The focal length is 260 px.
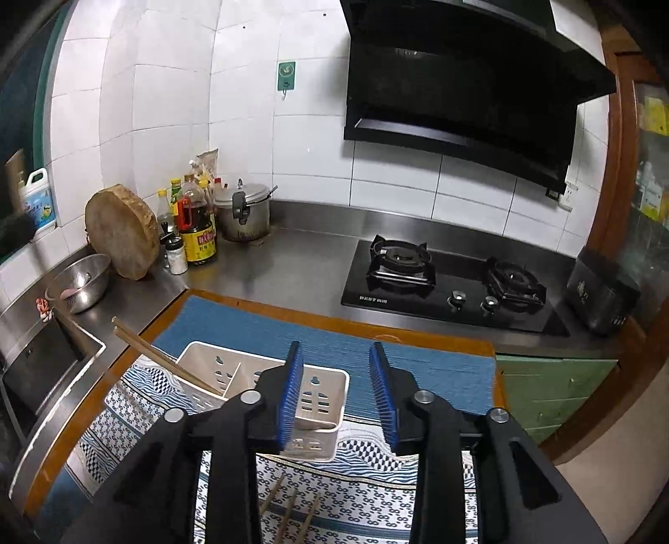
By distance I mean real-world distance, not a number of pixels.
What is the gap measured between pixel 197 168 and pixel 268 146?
0.309 m

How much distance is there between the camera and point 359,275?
2.519 feet

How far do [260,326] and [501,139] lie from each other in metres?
0.950

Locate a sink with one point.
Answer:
(37, 372)

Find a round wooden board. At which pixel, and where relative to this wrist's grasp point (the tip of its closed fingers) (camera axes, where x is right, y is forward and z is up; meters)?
(121, 230), offset (-0.626, 0.429, 0.196)

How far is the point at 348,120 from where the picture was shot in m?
0.764

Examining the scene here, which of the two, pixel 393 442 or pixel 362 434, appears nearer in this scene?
pixel 393 442

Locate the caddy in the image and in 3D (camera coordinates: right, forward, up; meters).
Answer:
(317, 389), at (-0.019, 0.283, -0.122)

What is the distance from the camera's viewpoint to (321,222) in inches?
40.32

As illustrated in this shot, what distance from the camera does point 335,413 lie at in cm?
29.2

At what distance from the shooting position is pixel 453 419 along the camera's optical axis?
0.064 meters

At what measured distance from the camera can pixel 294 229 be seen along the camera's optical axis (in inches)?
41.46

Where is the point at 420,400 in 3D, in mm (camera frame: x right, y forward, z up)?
(28, 74, -37)

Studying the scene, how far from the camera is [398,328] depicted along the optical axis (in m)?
0.556

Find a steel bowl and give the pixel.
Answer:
(79,282)

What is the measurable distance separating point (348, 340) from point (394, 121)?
0.730 meters

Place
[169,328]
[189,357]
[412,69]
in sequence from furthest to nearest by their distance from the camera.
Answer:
[412,69], [169,328], [189,357]

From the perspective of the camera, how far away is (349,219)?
994 mm

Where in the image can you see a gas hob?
(452,288)

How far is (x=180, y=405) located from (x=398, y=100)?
3.248 ft

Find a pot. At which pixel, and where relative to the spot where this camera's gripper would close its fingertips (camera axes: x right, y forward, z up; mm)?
(242, 213), offset (-283, 616, 257)

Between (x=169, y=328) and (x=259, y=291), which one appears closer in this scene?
(x=169, y=328)

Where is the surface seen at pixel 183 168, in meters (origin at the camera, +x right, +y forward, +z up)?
(-0.600, 0.827, 0.465)
